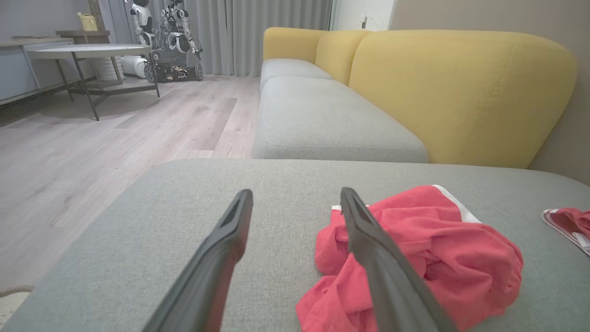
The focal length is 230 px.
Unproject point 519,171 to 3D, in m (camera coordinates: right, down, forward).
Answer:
(0.567, -0.011, 0.544)

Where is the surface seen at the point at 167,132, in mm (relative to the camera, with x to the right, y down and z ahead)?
(-841, -285, 1469)

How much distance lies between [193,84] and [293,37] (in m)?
1.331

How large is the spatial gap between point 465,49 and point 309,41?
2235mm

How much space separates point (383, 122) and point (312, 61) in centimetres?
217.3

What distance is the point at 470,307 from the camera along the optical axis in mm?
175

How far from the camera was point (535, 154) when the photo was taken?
683 mm

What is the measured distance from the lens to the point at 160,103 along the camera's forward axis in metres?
1.998

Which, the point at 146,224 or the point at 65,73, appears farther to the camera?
the point at 65,73

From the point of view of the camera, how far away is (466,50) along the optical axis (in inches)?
25.59

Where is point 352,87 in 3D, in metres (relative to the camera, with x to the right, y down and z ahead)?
(0.386, -0.594, 1.504)

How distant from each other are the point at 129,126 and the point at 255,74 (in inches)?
94.76

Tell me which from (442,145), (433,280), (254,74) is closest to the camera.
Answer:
(433,280)

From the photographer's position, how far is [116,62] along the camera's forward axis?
2.458 m

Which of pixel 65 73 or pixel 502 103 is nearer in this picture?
pixel 502 103

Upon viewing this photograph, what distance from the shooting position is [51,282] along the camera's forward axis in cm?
24.2

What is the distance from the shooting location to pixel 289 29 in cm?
258.8

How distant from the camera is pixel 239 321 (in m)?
0.213

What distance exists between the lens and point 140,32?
8.953 feet

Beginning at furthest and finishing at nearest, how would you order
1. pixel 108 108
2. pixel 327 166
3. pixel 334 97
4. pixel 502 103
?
1. pixel 108 108
2. pixel 334 97
3. pixel 502 103
4. pixel 327 166

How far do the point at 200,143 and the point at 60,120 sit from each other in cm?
114.9

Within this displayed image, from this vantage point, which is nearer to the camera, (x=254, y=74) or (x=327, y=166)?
(x=327, y=166)

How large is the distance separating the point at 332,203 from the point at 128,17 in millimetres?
3977
